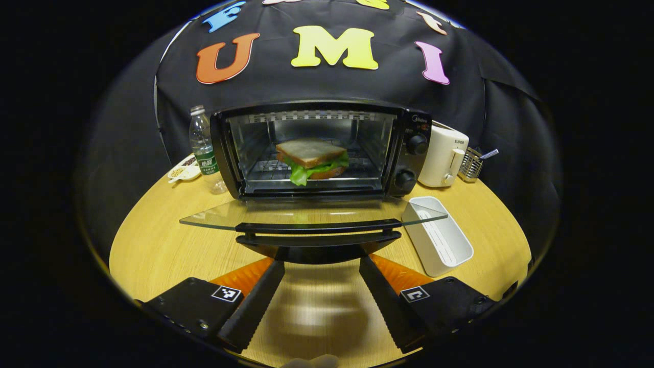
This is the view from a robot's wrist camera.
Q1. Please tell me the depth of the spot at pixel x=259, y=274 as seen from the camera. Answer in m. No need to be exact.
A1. ~0.10 meters

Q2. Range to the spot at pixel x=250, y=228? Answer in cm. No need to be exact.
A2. ~11 centimeters

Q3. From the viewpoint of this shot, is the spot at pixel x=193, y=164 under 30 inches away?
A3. Yes

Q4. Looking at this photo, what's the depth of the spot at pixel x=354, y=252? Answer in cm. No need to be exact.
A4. ~11 centimeters

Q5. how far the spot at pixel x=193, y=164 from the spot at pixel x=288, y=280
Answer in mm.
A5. ~457 millimeters

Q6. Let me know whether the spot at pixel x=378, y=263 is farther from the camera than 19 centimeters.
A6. No

